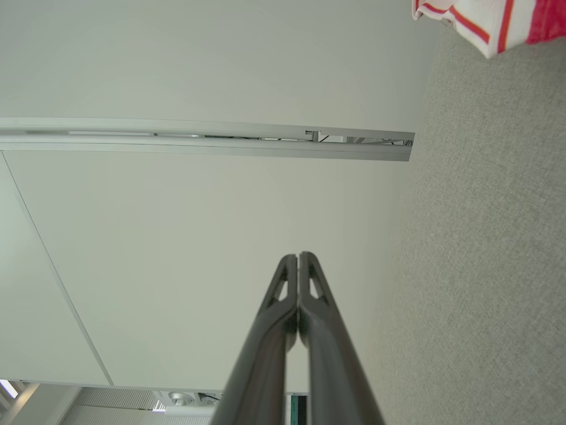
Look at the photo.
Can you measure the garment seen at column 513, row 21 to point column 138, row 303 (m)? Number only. 0.996
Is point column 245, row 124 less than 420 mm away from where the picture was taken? No.
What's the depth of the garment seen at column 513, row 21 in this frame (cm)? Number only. 13.6
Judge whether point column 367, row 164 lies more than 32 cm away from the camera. Yes.
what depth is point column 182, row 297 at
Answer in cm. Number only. 88.5
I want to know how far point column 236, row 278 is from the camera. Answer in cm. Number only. 87.1
